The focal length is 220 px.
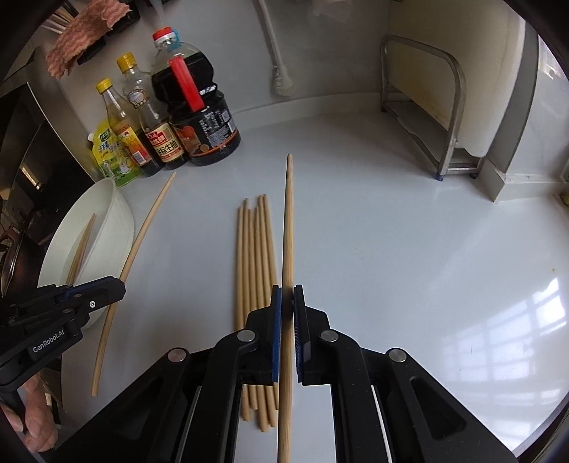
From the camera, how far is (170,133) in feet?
1.041

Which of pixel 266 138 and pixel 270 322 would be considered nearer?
pixel 270 322

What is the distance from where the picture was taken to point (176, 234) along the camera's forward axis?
0.275m

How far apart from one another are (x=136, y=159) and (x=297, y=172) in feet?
1.099

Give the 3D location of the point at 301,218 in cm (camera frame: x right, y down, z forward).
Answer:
(1.8, -2.7, 24.4)

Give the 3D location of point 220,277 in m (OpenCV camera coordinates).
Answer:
(-0.070, 0.037, 0.225)

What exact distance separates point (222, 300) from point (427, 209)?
0.248 meters

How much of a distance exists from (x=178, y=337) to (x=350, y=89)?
0.473 m

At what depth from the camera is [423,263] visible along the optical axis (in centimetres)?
18.6

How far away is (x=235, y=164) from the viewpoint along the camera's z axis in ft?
1.087

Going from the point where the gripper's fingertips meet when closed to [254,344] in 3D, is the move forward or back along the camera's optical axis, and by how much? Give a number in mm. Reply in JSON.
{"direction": "back", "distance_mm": 58}

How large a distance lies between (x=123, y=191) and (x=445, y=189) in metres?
0.619

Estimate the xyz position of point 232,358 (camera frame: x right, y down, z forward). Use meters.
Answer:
(-0.017, 0.038, 0.063)

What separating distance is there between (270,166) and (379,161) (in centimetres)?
15.7

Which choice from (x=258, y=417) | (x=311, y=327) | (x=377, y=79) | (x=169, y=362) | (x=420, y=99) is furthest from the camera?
(x=377, y=79)

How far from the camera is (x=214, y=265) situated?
235 millimetres

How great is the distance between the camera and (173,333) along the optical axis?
20.0 centimetres

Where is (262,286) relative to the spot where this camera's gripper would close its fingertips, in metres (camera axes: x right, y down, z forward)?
(-0.023, 0.005, 0.077)

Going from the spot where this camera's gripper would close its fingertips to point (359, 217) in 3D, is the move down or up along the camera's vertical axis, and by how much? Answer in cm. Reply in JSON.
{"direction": "up", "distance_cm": 6.5}

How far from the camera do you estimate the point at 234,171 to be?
32.0 centimetres

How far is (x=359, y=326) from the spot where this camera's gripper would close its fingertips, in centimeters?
8.3

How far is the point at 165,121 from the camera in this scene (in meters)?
0.296

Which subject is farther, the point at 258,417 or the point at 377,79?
the point at 377,79

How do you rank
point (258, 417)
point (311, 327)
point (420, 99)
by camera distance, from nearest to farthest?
point (311, 327), point (258, 417), point (420, 99)

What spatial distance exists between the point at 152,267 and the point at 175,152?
0.732ft

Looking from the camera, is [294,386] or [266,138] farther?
[266,138]

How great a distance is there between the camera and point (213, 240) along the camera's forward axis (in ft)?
0.835
